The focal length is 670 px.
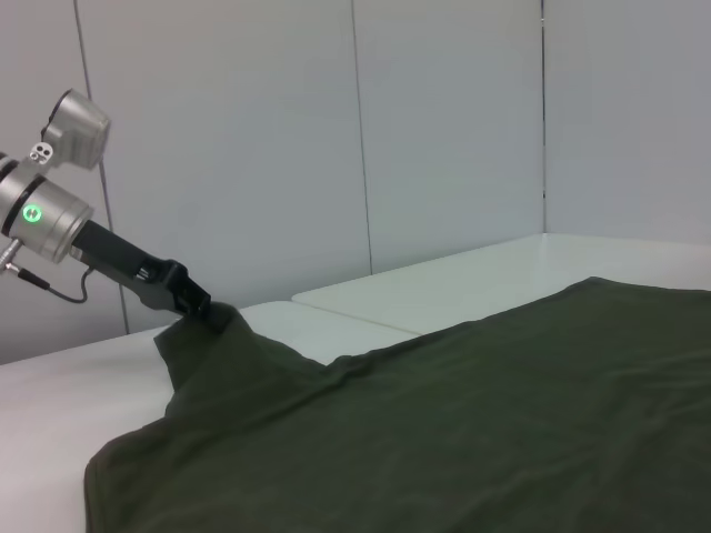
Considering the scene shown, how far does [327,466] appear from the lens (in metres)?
0.443

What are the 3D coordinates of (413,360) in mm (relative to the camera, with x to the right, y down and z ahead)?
(49, 89, 645)

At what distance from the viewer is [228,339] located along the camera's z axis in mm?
652

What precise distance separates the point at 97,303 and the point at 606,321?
0.612 meters

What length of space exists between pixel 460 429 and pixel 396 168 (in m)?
0.673

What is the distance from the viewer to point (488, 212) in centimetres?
123.8

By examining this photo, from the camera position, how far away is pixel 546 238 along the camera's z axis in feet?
4.203

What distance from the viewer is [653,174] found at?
1.128 metres

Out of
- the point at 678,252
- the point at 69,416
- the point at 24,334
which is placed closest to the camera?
the point at 69,416

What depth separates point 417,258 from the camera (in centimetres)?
116.1

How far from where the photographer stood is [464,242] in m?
1.220

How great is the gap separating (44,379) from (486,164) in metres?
0.817

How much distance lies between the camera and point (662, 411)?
1.632 ft

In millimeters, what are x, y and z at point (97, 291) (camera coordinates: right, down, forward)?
(-335, 30, 856)

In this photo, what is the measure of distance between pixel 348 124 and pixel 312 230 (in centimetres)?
17.2

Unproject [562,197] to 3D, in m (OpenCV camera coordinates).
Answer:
(0.378, -0.134, 1.280)

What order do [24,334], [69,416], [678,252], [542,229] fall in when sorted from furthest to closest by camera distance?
[542,229]
[678,252]
[24,334]
[69,416]

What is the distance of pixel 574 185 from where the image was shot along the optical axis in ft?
4.114

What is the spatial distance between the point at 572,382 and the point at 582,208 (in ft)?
2.470

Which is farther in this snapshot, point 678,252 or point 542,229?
point 542,229

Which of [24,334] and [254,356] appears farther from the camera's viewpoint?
[24,334]

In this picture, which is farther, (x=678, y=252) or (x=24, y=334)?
(x=678, y=252)

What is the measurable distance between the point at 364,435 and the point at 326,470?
55 millimetres
